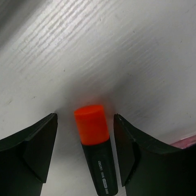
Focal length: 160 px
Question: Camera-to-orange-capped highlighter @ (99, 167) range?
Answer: 157 millimeters.

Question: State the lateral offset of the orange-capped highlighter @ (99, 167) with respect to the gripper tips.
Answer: 15 millimeters to the right.

